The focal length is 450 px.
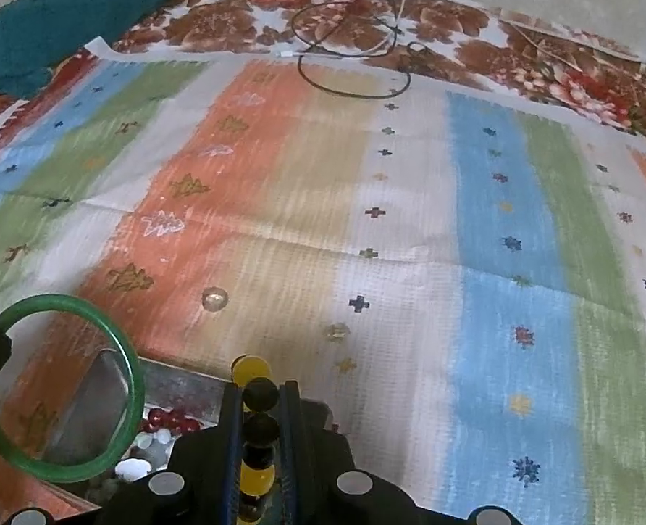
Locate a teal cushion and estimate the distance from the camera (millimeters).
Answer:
(66,13), 671 millimeters

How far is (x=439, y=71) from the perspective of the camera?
0.704m

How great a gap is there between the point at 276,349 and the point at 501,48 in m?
0.768

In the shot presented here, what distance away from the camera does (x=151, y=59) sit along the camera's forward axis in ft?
2.285

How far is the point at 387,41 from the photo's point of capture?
756 millimetres

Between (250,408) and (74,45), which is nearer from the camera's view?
(250,408)

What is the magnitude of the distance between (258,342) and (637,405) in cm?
32.7

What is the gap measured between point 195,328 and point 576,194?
0.471 metres

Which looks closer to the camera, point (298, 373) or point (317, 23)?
point (298, 373)

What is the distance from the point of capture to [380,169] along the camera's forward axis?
0.483m

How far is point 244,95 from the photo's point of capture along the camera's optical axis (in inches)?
23.11

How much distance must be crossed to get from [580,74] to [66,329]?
94.6cm

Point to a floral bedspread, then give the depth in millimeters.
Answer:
(544, 58), 751 millimeters

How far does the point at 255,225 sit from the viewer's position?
407 millimetres

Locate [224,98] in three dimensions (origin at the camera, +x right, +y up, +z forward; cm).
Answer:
(-13.0, 22.9, 57.9)

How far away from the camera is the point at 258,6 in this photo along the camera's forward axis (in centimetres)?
82.9

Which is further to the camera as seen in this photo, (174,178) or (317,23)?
(317,23)

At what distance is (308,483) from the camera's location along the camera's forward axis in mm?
76

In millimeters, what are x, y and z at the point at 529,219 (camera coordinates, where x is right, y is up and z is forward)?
(224, 49, 446)
